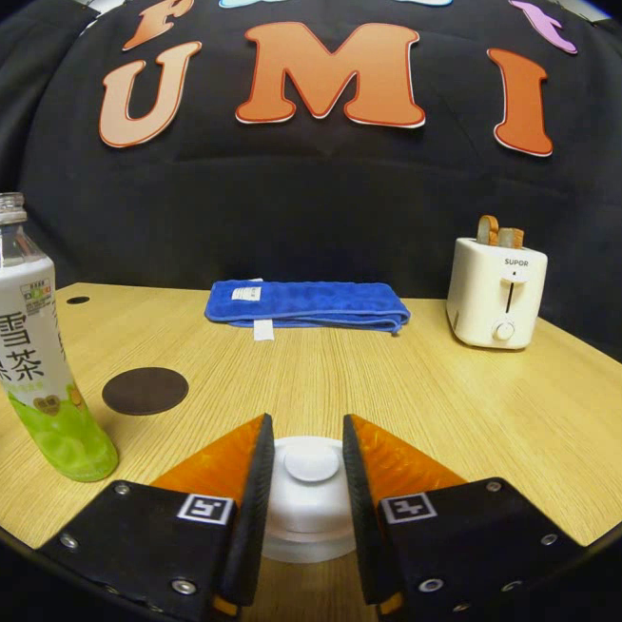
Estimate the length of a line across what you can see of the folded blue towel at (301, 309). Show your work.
Real span ≈ 37.7 cm
Edge pixels: (205, 309), (407, 309)
Span in the image = 407 − 205 = 202 px
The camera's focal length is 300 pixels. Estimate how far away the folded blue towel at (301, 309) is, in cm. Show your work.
Distance from the camera = focal length × real span ÷ span in the image = 300 × 37.7 ÷ 202 = 56.0 cm
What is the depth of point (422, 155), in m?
0.546
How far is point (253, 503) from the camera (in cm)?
7.5
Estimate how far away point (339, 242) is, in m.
0.642
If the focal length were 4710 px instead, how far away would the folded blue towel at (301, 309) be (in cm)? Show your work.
Distance from the camera = focal length × real span ÷ span in the image = 4710 × 37.7 ÷ 202 = 879.0 cm
